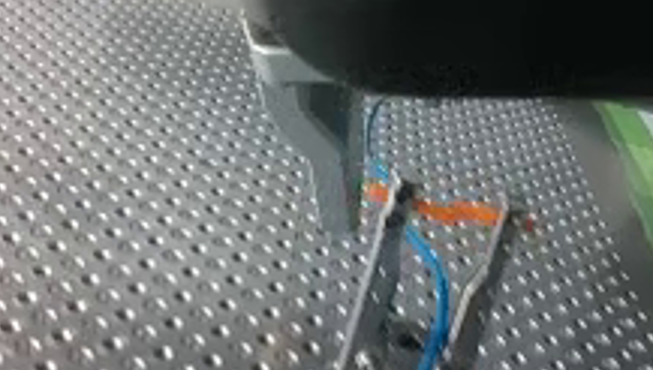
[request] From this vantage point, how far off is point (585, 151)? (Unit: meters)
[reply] 0.688
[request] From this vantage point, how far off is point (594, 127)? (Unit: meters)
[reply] 0.737
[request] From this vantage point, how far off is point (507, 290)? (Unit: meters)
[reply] 0.490
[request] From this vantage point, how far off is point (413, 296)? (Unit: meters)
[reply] 0.466
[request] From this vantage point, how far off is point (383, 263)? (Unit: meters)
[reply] 0.210
